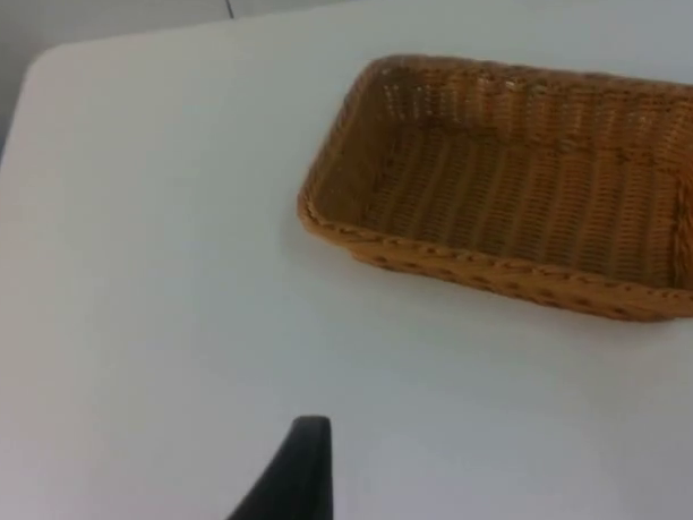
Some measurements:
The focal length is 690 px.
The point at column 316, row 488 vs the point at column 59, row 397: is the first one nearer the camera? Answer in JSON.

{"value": true}

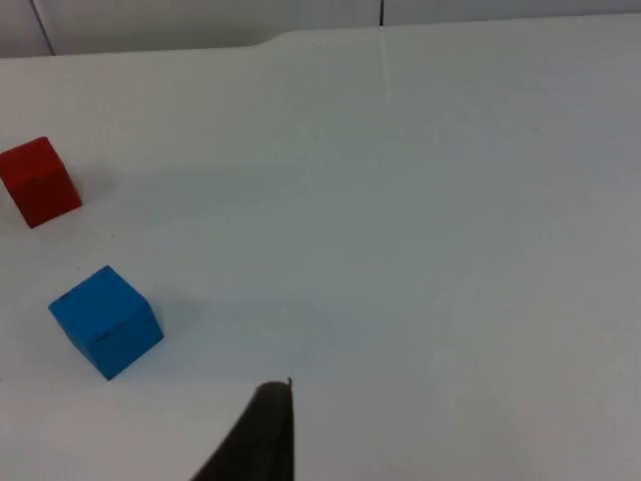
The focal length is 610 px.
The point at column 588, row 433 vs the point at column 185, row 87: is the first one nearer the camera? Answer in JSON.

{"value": true}

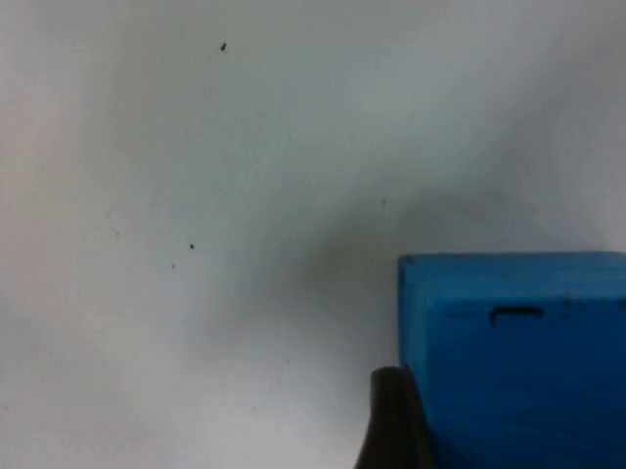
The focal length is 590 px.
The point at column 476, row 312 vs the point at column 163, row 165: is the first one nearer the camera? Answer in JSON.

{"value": true}

